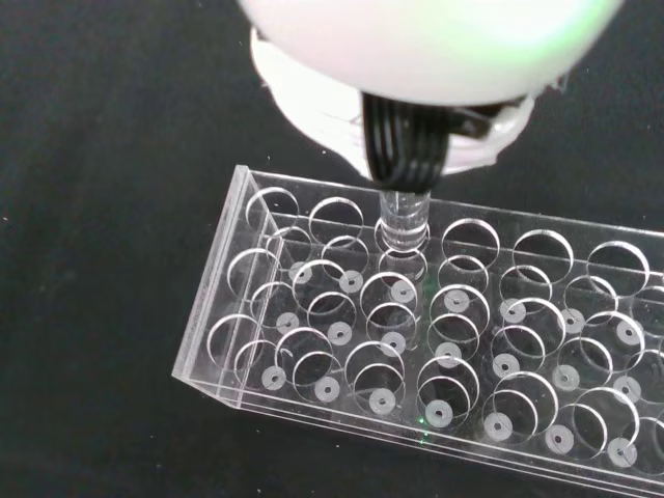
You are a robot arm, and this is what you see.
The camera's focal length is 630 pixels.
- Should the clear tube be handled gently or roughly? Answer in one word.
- Gently
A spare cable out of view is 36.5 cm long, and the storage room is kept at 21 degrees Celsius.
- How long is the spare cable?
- The spare cable is 36.5 cm long.
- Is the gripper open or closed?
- The gripper is closed around the clear tube.
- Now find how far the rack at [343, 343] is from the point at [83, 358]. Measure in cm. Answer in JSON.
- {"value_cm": 11.9}
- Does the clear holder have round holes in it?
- Yes, it has several rows.
